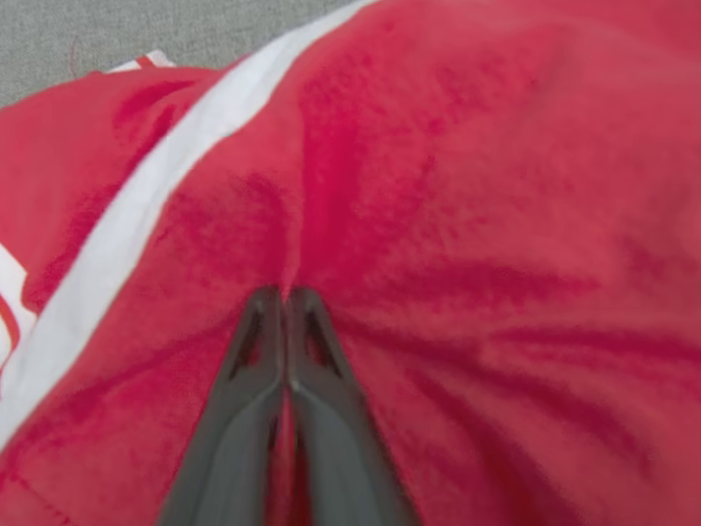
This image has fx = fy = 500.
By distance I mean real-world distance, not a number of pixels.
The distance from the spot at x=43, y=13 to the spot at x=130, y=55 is 4.6 cm.
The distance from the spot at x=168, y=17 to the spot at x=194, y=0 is 1.1 cm.
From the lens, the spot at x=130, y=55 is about 16.4 cm away.
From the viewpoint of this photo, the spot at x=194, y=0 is 17.0 cm away.
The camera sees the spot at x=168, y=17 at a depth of 16.8 cm.
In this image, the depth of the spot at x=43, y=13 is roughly 17.4 cm.
